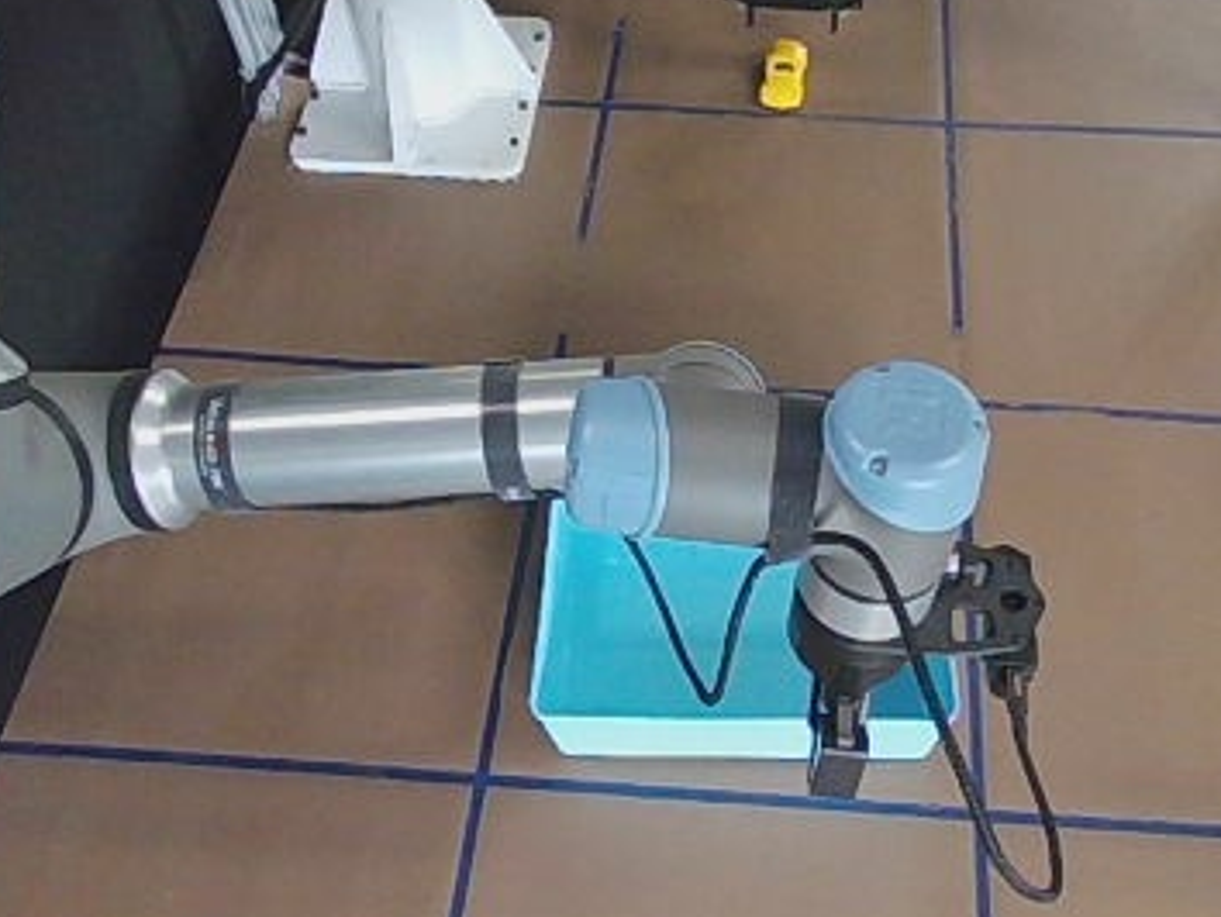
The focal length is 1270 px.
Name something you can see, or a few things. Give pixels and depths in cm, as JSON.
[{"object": "turquoise plastic bin", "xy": [646, 649], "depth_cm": 107.3}]
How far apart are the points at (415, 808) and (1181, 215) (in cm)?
98.9
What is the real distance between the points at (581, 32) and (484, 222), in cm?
33.3
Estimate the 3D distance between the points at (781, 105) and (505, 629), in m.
0.710
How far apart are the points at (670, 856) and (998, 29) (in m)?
1.072
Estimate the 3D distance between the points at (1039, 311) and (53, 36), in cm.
99.5
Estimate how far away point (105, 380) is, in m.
0.726
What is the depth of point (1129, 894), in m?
0.972
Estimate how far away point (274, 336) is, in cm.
128.4
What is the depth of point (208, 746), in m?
1.039
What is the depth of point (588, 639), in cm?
108.9
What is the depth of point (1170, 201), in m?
1.395
